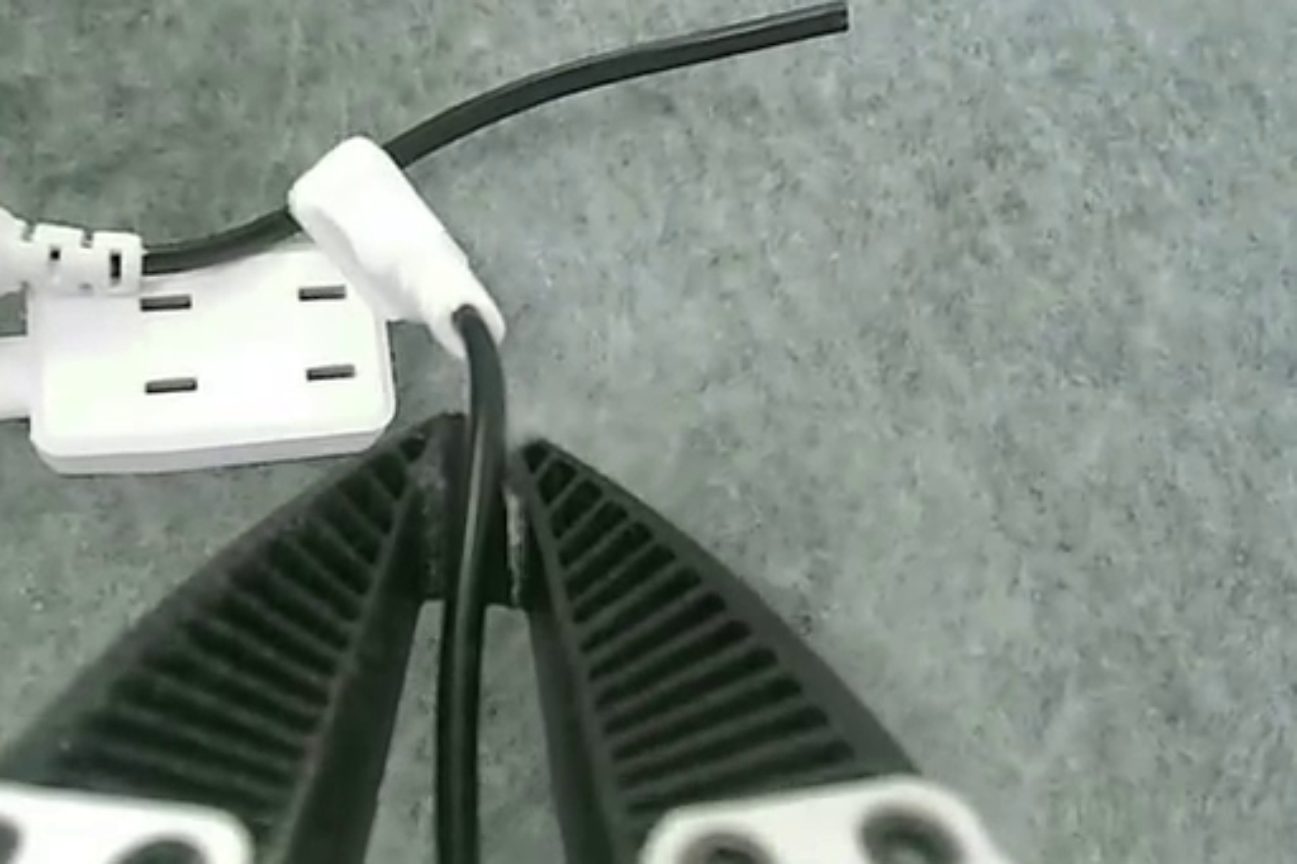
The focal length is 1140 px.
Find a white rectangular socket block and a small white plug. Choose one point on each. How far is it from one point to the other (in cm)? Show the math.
White rectangular socket block: at (246, 361), depth ≈ 16.1 cm
Small white plug: at (353, 201), depth ≈ 14.6 cm
Difference across the image ≈ 2.8 cm
Depth difference = 16.1 - 14.6 = 1.5 cm
Straight-line distance = √(difference across the image² + depth difference²) = √(2.8² + 1.5²) = 3.2 cm
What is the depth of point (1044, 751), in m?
0.220
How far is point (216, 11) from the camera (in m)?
0.193
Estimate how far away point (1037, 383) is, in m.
0.244
